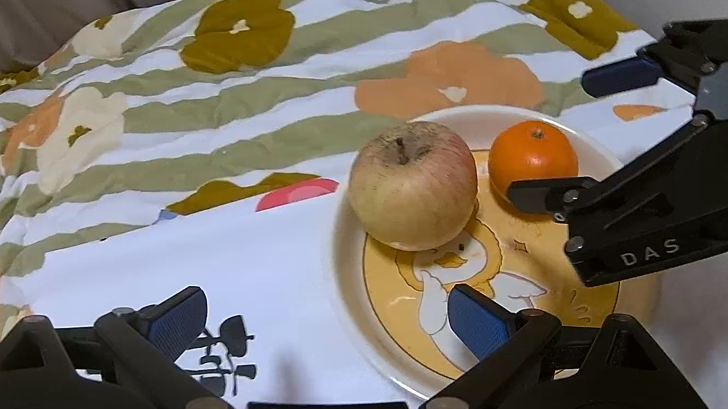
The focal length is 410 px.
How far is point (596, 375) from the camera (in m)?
0.061
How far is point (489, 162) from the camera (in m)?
0.235
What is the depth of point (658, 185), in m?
0.103
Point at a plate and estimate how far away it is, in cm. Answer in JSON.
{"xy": [388, 298], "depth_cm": 22.6}
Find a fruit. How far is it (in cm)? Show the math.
Pixel: (413, 185)
Opposite edges: (357, 216), (473, 158)
Size in the image = √((473 − 357)² + (216 − 158)²) = 130 px
Physical size ≈ 6.9 cm
Depth = focal length × physical size ÷ size in the image = 410 × 6.9 ÷ 130 = 21.8 cm
